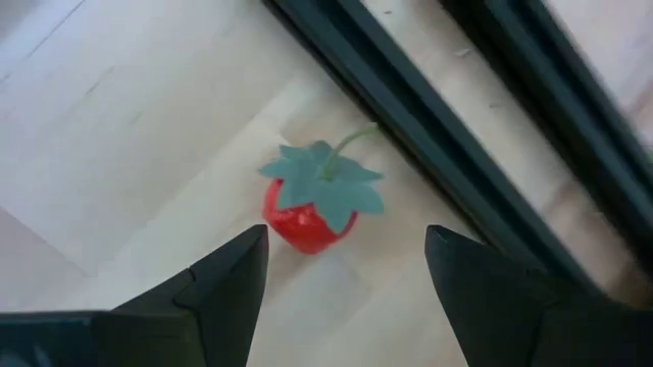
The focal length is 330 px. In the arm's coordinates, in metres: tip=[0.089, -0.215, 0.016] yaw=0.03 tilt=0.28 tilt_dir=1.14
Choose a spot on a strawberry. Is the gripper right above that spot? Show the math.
Strawberry: pixel (318, 195)
Spot straight below the gripper: (340, 220)
Error right in the image ≈ -0.012 m
Error up in the image ≈ 0.015 m
Image right, in the arm's axes = (cos(yaw), sin(yaw)) = (cos(0.03), sin(0.03)) = (1.000, 0.030)
Image up, in the arm's axes = (-sin(yaw), cos(yaw)) = (-0.030, 1.000)
Move = error right · image right + error up · image up = -0.012 · (1.000, 0.030) + 0.015 · (-0.030, 1.000) = (-0.012, 0.015) m
Goal = tip + move = (0.089, -0.215) + (-0.012, 0.015) = (0.077, -0.200) m
Length of the move = √((-0.012)² + 0.015²) = 0.019 m
Lined up (within 0.02 m)? 0.019 < 0.02, so yes
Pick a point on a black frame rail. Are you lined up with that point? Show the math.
Black frame rail: pixel (511, 29)
Spot straight below the gripper: (340, 220)
Error right in the image ≈ 0.063 m
Error up in the image ≈ 0.076 m
Image right, in the arm's axes = (cos(yaw), sin(yaw)) = (cos(0.03), sin(0.03)) = (1.000, 0.030)
Image up, in the arm's axes = (-sin(yaw), cos(yaw)) = (-0.030, 1.000)
Move = error right · image right + error up · image up = 0.063 · (1.000, 0.030) + 0.076 · (-0.030, 1.000) = (0.061, 0.078) m
Goal = tip + move = (0.089, -0.215) + (0.061, 0.078) = (0.150, -0.137) m
Length of the move = √(0.061² + 0.078²) = 0.099 m
Lined up (within 0.02 m)? 0.099 ≥ 0.02, so no
